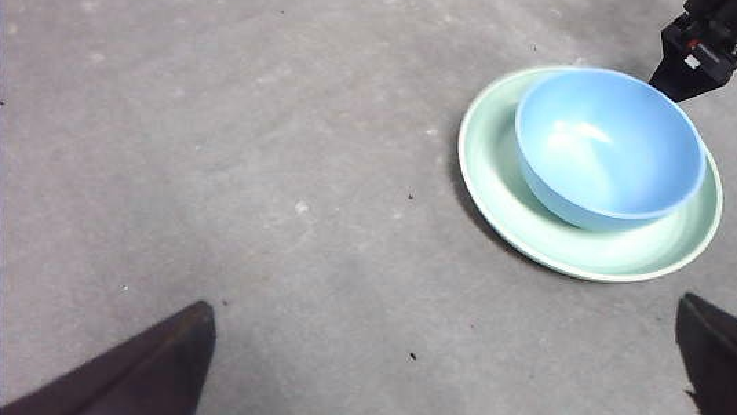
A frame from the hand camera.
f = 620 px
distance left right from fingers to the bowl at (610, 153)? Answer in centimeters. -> It's 13 centimeters to the right.
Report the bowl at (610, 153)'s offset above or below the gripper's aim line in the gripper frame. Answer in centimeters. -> It's 10 centimeters down.
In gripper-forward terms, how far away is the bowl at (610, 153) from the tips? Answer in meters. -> 0.37 meters in the pointing direction.
